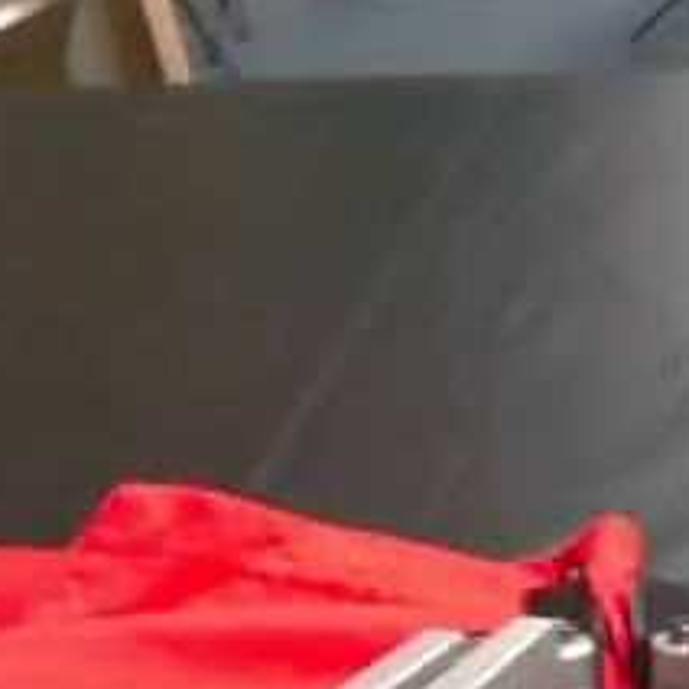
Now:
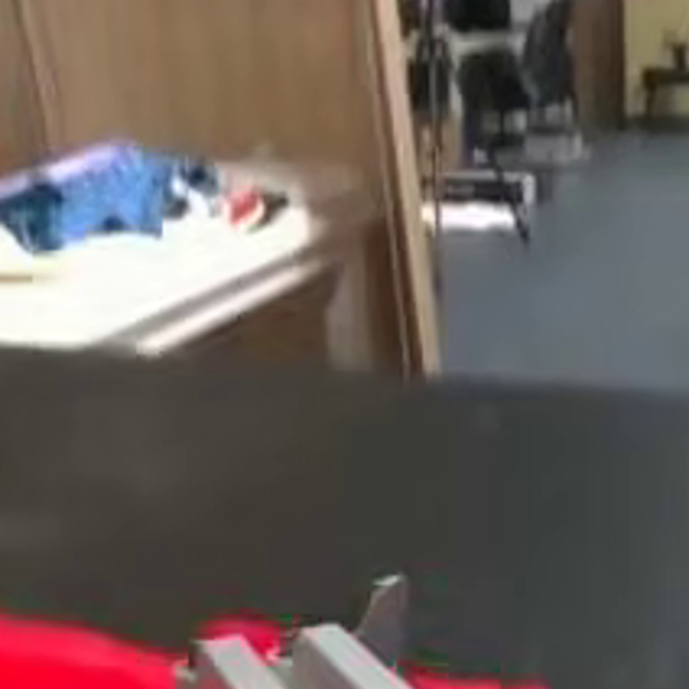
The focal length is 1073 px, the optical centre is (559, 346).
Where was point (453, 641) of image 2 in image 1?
[61, 338]
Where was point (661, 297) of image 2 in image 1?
[480, 33]
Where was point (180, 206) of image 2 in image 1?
out of view
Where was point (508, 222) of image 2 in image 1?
out of view
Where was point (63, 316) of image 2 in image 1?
out of view
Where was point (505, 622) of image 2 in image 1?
[122, 313]
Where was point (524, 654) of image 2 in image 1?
[136, 342]
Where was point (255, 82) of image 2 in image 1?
out of view
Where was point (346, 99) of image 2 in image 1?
out of view
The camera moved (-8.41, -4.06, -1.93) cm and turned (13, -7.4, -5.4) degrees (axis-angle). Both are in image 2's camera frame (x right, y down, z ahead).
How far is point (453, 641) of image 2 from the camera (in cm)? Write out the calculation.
Same point in image 1: (61, 338)
Lens distortion: small
With the camera's turn undone = (61, 338) rotated by (-13, 7.4, 5.4) degrees = (205, 540)
Disparity in x = 205 - 453 = -248 px
Pixels from centre = 205 - 559 = -354 px
Depth = (focal length * move right - pixels from centre * move ahead) / disparity = (1073 * (-8.41) - (-354) * (-1.93)) / (-248) = (-9023.93 - 683.22) / (-248) = -9707.15 / (-248) = 39.1 cm
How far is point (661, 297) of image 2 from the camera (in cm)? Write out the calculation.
Same point in image 1: (480, 33)
Lens distortion: small
With the camera's turn undone = (480, 33) rotated by (-13, 7.4, 5.4) degrees = (637, 285)
Disparity in x = 637 - 661 = -24 px
Pixels from centre = 637 - 559 = 78 px
Depth = (focal length * move right - pixels from centre * move ahead) / disparity = (1073 * (-8.41) - 78 * (-1.93)) / (-24) = (-9023.93 - (-150.54)) / (-24) = -8873.39 / (-24) = 369.7 cm
